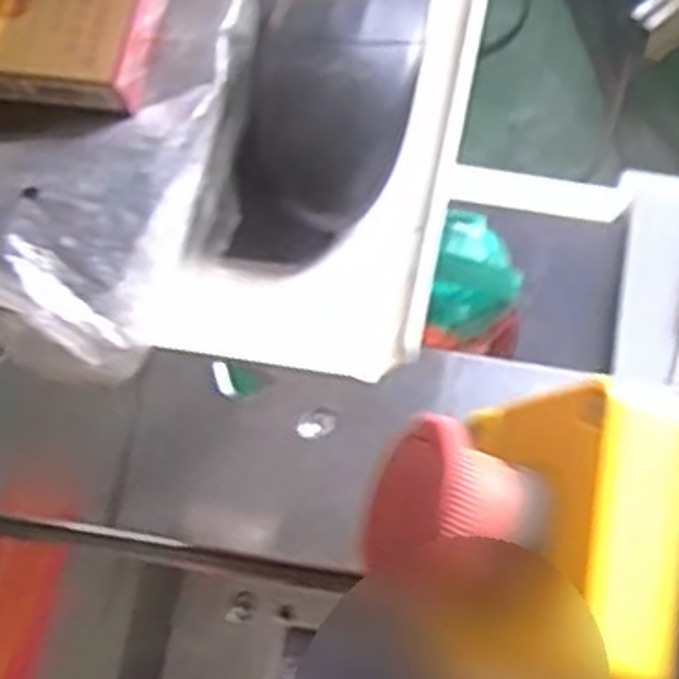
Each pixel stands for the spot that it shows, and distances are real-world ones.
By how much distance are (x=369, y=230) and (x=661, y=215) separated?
0.56m

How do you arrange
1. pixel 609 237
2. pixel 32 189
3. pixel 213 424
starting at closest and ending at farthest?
1. pixel 32 189
2. pixel 213 424
3. pixel 609 237

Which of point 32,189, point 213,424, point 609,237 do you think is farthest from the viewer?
point 609,237

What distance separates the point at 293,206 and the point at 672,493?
0.692 feet

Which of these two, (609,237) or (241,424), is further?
(609,237)

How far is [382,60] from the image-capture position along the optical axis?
1.297 feet

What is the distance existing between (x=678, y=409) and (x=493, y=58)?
4.885 feet

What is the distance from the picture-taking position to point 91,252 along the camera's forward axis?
0.38 m

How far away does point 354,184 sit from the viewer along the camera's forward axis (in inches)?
15.81

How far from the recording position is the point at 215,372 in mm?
527

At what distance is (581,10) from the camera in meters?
1.74

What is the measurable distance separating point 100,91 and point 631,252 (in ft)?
1.94

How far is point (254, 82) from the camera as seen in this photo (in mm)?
409

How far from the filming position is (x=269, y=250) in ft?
1.35

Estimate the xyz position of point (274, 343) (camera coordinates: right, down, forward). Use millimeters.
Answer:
(-22, 1, 390)

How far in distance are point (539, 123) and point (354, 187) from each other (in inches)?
50.48

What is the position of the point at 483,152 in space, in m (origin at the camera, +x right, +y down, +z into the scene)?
(0.206, -0.268, 1.545)

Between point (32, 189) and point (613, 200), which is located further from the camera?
point (613, 200)

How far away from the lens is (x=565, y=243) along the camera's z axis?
0.91 metres

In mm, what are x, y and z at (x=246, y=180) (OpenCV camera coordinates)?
(-33, -59, 411)

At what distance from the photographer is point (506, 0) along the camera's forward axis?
5.629 feet

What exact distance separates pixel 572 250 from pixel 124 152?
581 mm
